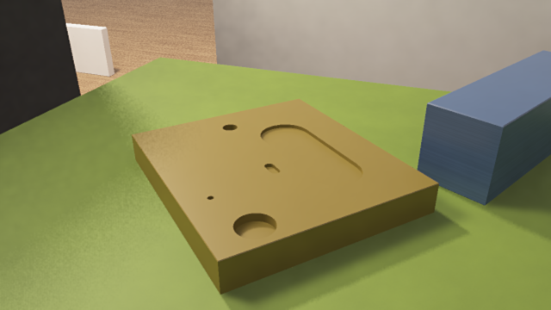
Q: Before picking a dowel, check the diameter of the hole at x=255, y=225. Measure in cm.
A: 3.0 centimeters.
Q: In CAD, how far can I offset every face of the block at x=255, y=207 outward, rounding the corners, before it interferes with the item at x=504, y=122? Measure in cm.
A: 2.8 centimeters.
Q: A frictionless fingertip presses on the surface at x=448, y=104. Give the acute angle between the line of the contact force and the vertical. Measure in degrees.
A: 2°.
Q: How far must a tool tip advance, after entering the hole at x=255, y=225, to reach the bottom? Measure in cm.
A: 0.7 centimeters.
